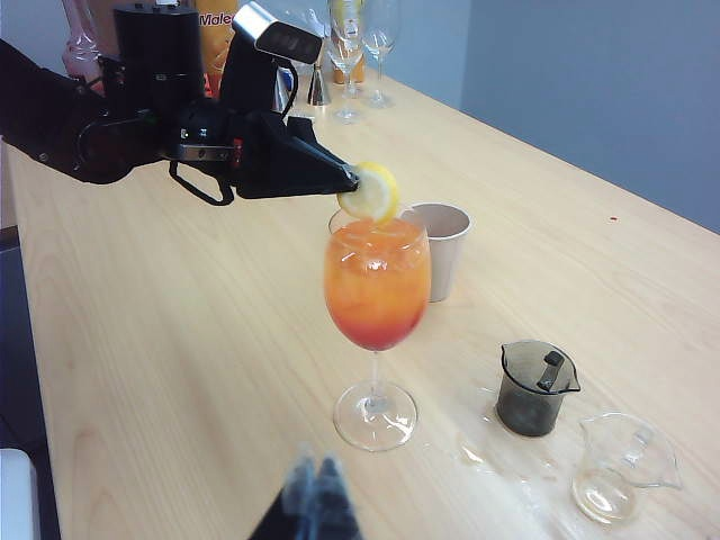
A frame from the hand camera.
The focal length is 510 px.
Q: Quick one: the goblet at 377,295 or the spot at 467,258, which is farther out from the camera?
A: That would be the spot at 467,258.
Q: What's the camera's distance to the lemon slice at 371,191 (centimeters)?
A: I'd estimate 35.0 cm.
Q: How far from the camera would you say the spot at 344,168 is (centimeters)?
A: I'd say 35.1 cm.
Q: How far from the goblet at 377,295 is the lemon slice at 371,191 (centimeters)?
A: I get 7.3 cm.
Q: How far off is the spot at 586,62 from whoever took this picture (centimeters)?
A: About 176.3 cm.
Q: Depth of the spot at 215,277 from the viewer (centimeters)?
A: Roughly 62.0 cm from the viewpoint.
